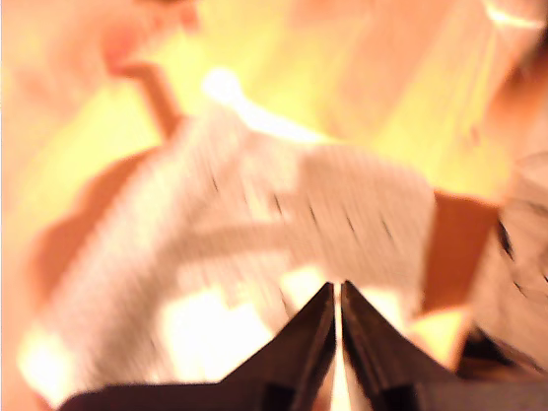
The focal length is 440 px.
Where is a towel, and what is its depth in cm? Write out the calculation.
Position in the image: (297, 242)
Opposite edges: (64, 276), (424, 179)
Span in pixels = √((424 − 64)² + (276 − 179)²) = 373 px
Physical span ≈ 20.5 cm
Distance from the camera = focal length × physical span / span in pixels = 440 × 20.5 / 373 = 24.2 cm
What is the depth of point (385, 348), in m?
0.090
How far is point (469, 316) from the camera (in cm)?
24.7
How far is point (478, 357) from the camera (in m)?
0.239
